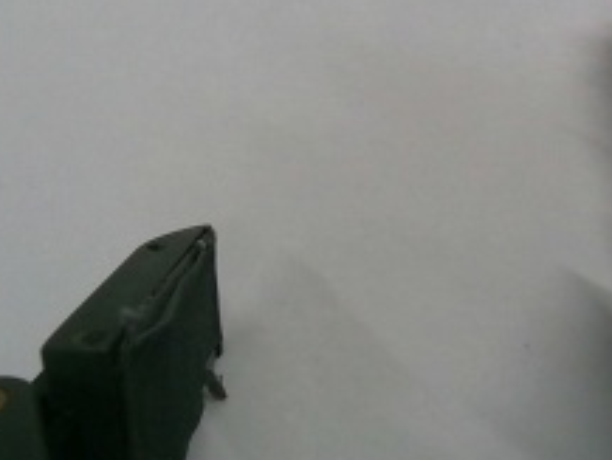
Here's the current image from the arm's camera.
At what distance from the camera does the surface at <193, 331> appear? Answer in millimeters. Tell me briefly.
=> In this image, the depth of the surface at <193, 331> is roughly 82 millimeters.
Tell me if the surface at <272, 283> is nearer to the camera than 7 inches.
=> Yes
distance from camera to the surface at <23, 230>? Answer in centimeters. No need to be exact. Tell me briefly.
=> The z-distance from the camera to the surface at <23, 230> is 13 centimeters.
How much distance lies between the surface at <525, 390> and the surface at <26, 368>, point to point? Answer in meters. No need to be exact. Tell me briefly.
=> The surface at <525, 390> and the surface at <26, 368> sit about 0.09 meters from each other.
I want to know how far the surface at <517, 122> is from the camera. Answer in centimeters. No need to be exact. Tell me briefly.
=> From where the picture was taken, the surface at <517, 122> is about 13 centimeters away.
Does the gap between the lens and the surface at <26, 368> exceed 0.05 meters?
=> Yes
